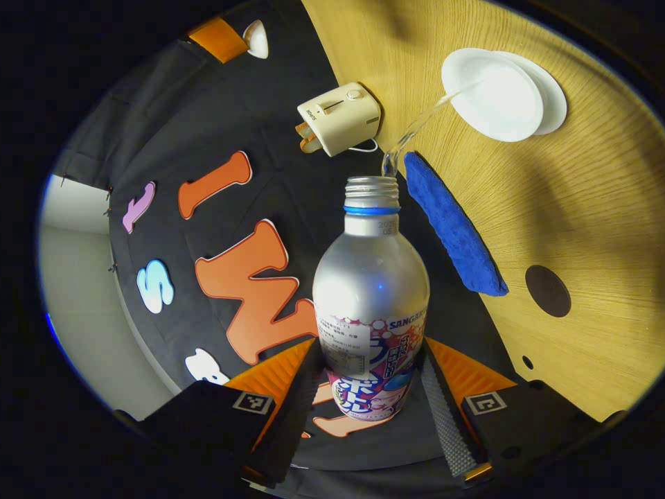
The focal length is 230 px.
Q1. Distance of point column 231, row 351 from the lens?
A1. Point column 231, row 351 has a depth from the camera of 58.4 cm.

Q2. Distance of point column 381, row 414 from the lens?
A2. Point column 381, row 414 has a depth from the camera of 11.2 cm.

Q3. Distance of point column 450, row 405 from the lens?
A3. Point column 450, row 405 has a depth from the camera of 5.9 cm.

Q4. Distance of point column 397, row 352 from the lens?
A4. Point column 397, row 352 has a depth from the camera of 9.4 cm.

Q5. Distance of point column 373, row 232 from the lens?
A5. Point column 373, row 232 has a depth from the camera of 9.7 cm.

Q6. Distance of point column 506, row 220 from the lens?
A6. Point column 506, row 220 has a depth from the camera of 22.5 cm.

